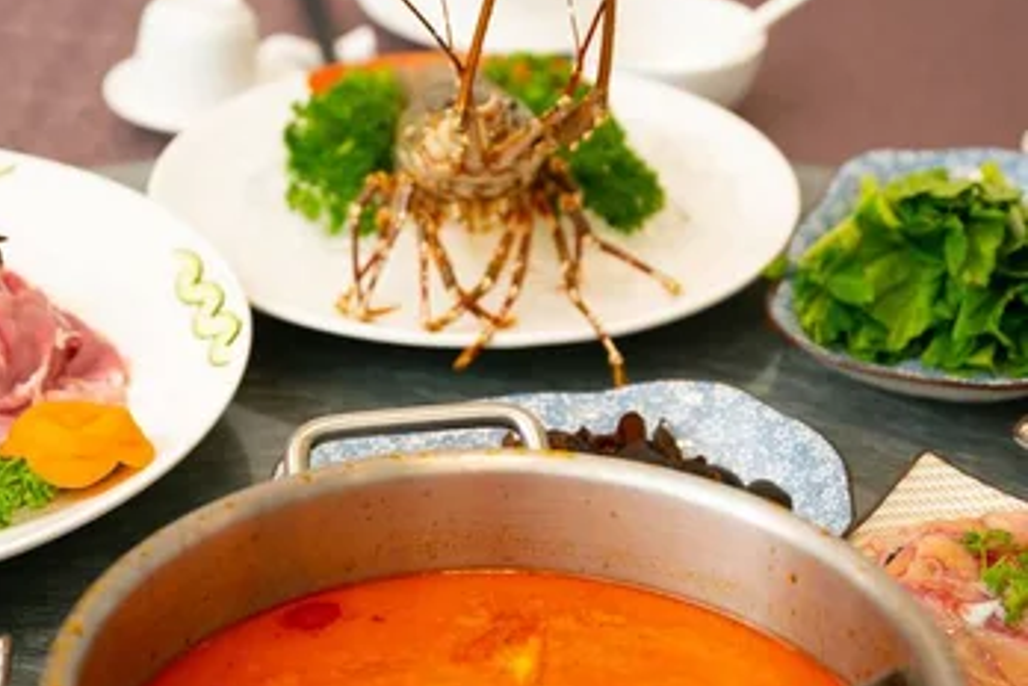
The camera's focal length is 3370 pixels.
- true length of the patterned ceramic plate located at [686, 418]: 0.23m
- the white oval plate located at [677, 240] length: 0.33m
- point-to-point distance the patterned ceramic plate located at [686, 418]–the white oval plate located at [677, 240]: 0.21m
